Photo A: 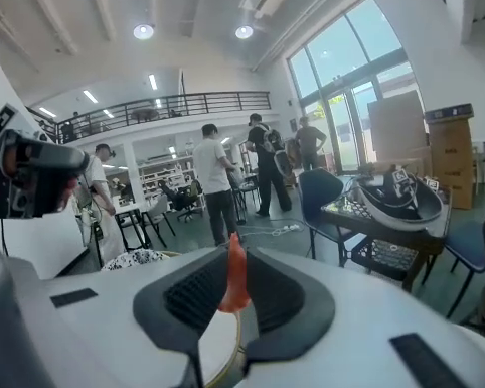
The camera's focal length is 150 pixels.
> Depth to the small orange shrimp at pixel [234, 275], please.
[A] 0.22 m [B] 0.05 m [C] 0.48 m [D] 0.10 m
D
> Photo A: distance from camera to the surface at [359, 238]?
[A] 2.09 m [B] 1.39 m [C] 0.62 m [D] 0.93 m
D
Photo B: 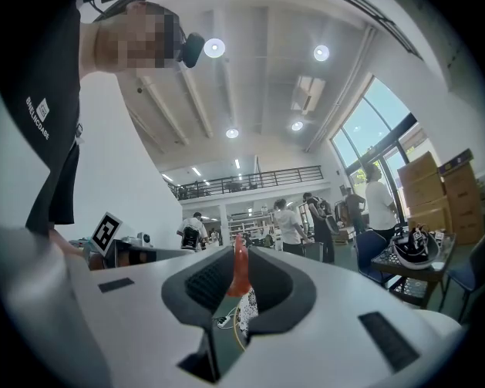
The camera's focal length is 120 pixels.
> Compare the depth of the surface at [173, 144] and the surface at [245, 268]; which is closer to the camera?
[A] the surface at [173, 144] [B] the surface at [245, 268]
B
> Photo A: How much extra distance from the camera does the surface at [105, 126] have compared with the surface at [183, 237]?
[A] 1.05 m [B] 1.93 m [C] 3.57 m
A
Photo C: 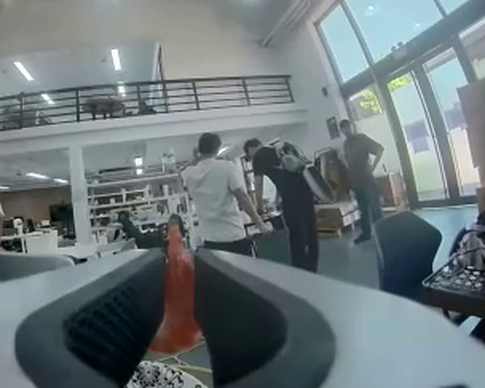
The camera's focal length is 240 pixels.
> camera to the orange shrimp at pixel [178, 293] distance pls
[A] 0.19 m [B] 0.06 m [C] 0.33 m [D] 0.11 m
D
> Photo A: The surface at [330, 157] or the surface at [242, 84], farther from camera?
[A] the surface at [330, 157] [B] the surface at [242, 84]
B
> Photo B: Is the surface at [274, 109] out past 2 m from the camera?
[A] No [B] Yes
B
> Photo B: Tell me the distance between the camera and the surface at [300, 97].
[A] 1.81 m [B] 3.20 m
B
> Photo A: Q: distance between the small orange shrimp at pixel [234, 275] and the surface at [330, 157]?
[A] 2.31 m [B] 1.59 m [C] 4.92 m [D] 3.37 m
C
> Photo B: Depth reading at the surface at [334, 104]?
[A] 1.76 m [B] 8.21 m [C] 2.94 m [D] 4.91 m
C
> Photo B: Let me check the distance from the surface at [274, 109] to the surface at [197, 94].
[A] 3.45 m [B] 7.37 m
A
